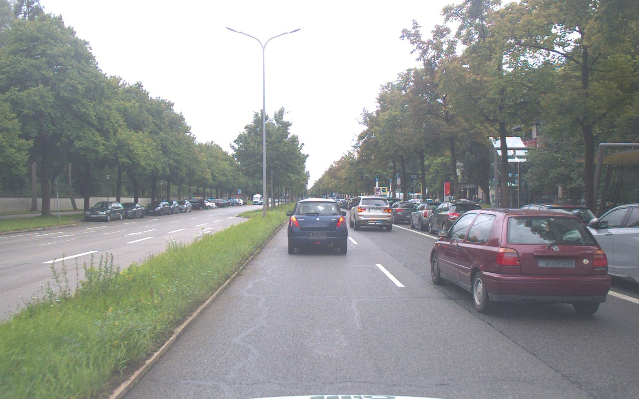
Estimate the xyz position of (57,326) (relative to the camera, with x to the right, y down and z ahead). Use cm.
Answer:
(-227, 105, 456)

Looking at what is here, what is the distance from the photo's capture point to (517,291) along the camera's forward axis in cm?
639

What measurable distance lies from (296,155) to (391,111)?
14.7 meters

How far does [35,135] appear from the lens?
35422mm

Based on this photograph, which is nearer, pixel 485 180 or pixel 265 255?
pixel 265 255

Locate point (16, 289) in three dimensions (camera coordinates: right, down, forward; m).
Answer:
(-5.15, 1.48, 8.97)

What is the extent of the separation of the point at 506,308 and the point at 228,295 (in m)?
4.14

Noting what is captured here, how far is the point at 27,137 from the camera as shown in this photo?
133 feet

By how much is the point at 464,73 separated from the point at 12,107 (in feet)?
94.2

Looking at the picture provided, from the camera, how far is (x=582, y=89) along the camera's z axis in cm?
1686

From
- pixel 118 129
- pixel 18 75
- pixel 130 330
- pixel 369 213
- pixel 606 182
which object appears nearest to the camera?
pixel 130 330

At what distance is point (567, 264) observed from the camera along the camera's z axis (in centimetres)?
634

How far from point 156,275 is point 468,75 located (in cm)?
1771

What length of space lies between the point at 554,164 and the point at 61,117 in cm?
3684

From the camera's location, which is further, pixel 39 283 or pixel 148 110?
pixel 148 110

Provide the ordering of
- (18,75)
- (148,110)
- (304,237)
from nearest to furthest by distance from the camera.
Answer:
(304,237) → (18,75) → (148,110)

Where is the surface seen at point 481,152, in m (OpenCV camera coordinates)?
(21.89, -5.80, 74.98)

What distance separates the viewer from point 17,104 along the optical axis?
3690 centimetres

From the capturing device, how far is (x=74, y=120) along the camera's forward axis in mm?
38275

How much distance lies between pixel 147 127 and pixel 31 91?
19936 millimetres

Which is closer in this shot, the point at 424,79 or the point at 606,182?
the point at 606,182

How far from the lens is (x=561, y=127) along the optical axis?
1737 centimetres

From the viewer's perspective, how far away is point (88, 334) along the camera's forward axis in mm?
4341
